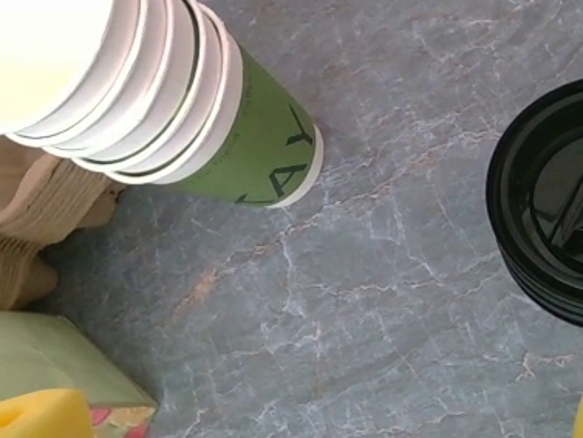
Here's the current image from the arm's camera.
Q1. Which has the larger depth value, pixel 531,127 or pixel 155,434?
A1. Pixel 155,434, I'd say.

Q2. What is the depth value of pixel 410,152 (mm)?
A2. Somewhere near 320 mm.

Q3. Between pixel 28,130 and pixel 220,409, what's closest to the camera?
A3. Pixel 28,130 is closer.

Q4. Estimate, in the real 3D scene, the distance from pixel 155,434 to pixel 28,130. [mm]
A4. Estimated: 223 mm.

Q5. the depth at pixel 302,294 (mm)?
A5. 337 mm, roughly.

Q6. How far is pixel 57,257 from me, looking through this camera (mm)?
A6. 451 mm from the camera.

